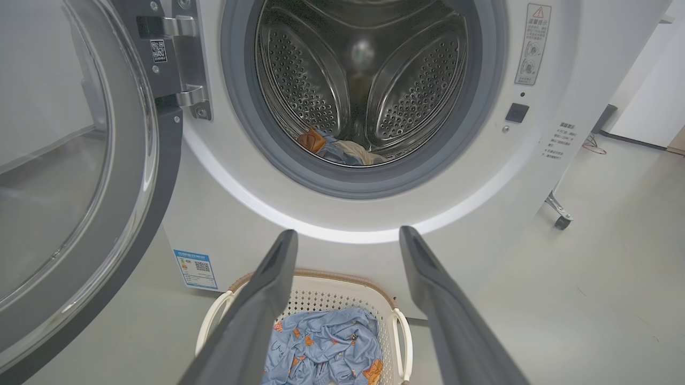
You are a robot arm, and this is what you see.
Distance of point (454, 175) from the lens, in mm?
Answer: The distance from the camera to point (454, 175) is 368 mm.
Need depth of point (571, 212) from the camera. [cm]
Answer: Point (571, 212) appears at a camera distance of 108.7 cm.
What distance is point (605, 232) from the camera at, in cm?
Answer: The camera sees point (605, 232) at a depth of 101.3 cm.
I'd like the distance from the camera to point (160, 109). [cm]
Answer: Point (160, 109) is at a depth of 27.1 cm.
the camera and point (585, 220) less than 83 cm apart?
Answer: no
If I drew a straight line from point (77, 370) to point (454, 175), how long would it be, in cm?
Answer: The straight-line distance between point (77, 370) and point (454, 175) is 67.2 cm.
